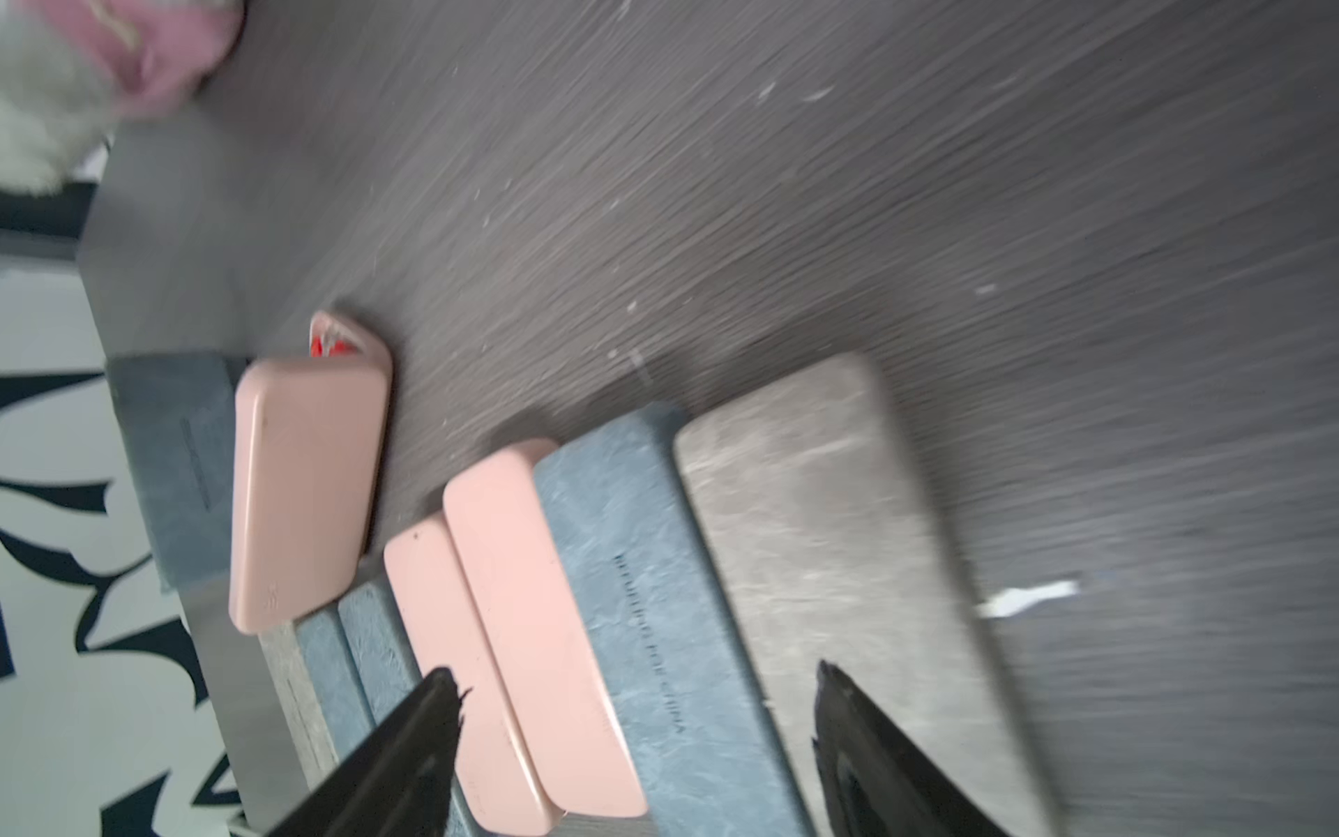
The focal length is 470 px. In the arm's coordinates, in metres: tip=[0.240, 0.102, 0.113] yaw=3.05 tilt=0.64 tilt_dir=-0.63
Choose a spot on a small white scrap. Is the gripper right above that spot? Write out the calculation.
Small white scrap: pixel (1011, 600)
Going straight down, the gripper lands at: (767, 561)
Offset right in the image ≈ 0.067 m
Offset up in the image ≈ -0.009 m
Image right, in the arm's axes = (cos(yaw), sin(yaw)) = (cos(3.05), sin(3.05)) = (-0.996, 0.091)
Image up, in the arm's axes = (-sin(yaw), cos(yaw)) = (-0.091, -0.996)
Move = offset right · image right + offset up · image up = 0.067 · (-0.996, 0.091) + (-0.009) · (-0.091, -0.996) = (-0.066, 0.015) m
Target = tip + move = (0.240, 0.102) + (-0.066, 0.015) = (0.174, 0.117) m
Distance to move = √((-0.066)² + 0.015²) = 0.068 m
Lined up (within 0.02 m)? 0.068 ≥ 0.02, so no
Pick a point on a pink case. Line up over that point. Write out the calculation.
Pink case: pixel (490, 498)
Going straight down, the gripper lands at: (767, 561)
Offset right in the image ≈ -0.135 m
Offset up in the image ≈ -0.003 m
Image right, in the arm's axes = (cos(yaw), sin(yaw)) = (cos(3.05), sin(3.05)) = (-0.996, 0.091)
Image up, in the arm's axes = (-sin(yaw), cos(yaw)) = (-0.091, -0.996)
Move = offset right · image right + offset up · image up = -0.135 · (-0.996, 0.091) + (-0.003) · (-0.091, -0.996) = (0.135, -0.009) m
Target = tip + move = (0.240, 0.102) + (0.135, -0.009) = (0.375, 0.093) m
Distance to move = √(0.135² + (-0.009)²) = 0.135 m
Lined up to begin with (within 0.02 m)? 0.135 ≥ 0.02, so no
